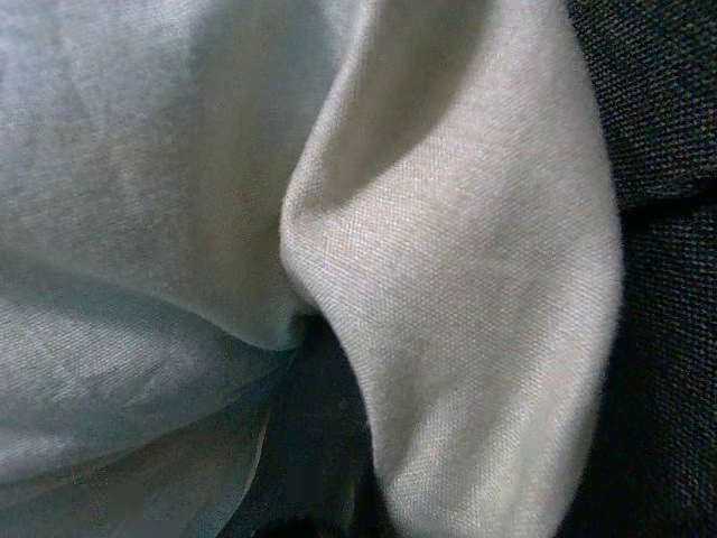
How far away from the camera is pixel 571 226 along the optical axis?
5.6cm

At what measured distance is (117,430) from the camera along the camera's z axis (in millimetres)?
70

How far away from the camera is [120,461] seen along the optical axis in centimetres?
8.1

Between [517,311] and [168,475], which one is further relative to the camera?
[168,475]

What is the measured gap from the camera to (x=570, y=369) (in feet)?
0.18

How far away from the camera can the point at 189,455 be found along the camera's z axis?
0.09m

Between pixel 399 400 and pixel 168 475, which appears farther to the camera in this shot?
pixel 168 475

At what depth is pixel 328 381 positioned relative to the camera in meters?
0.06

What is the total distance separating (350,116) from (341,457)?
42mm

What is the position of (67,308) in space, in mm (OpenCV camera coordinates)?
(-39, 6, 61)

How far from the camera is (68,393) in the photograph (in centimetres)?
6.4

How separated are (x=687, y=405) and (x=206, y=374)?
69 mm

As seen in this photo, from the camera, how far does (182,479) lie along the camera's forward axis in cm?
8.5

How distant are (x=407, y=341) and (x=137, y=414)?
44 millimetres

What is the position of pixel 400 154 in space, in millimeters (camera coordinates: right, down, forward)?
(5, -14, 59)

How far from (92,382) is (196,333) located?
0.02 metres

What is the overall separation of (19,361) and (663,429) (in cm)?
9.0

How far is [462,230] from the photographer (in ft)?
0.17

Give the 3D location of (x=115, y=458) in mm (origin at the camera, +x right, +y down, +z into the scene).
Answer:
(-42, 34, 80)

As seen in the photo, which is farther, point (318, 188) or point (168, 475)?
point (168, 475)

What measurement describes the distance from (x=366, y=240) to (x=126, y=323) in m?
0.04
